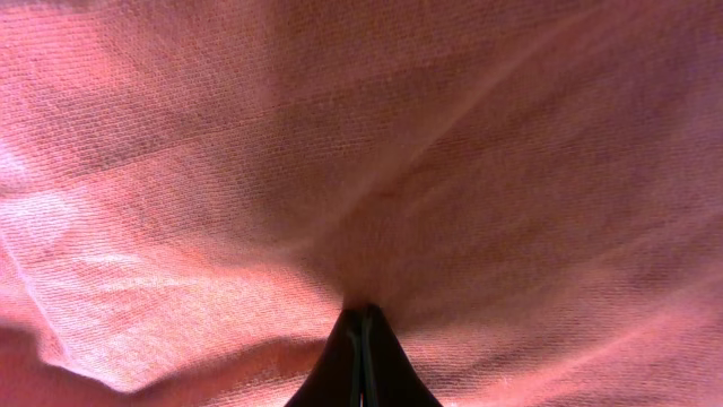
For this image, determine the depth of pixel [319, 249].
It's about 0.085 m away.

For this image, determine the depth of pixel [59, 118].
It's about 0.074 m away.

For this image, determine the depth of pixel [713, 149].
It's about 0.066 m away.

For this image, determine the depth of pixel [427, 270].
It's about 0.086 m away.

